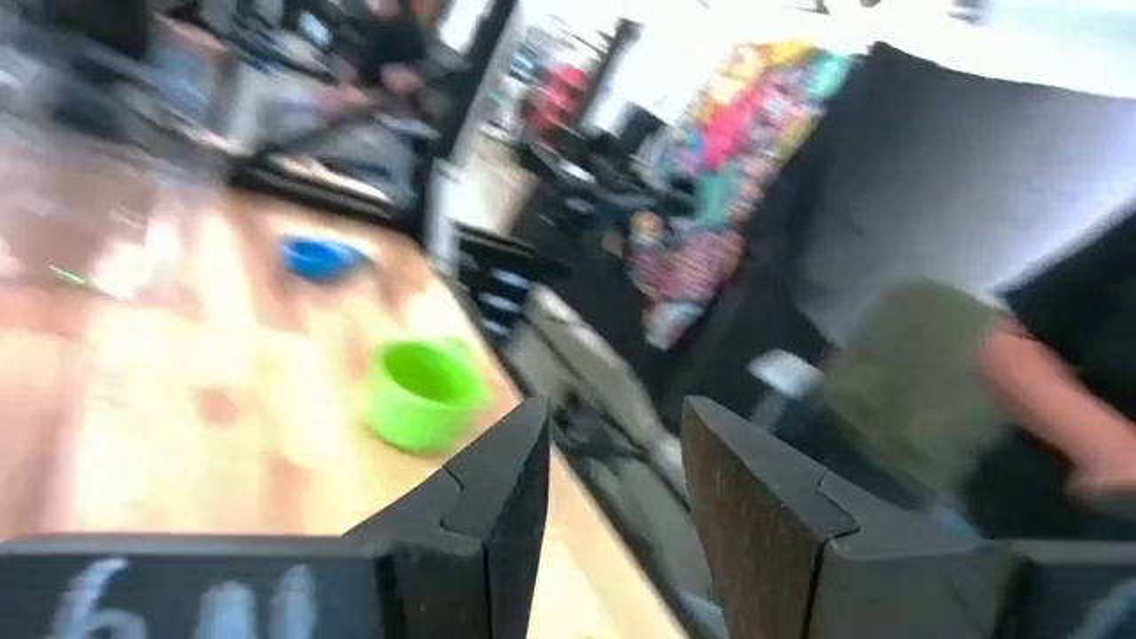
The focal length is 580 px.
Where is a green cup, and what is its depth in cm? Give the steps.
Pixel: (416, 414)
Opposite edges: (368, 395), (487, 395)
Apparent span = 487 − 368 = 119 px
Actual span ≈ 8.1 cm
Distance = focal length × actual span / apparent span = 580 × 8.1 / 119 = 39.5 cm
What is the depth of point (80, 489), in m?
0.26
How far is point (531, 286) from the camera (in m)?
0.94
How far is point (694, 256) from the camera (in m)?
2.73
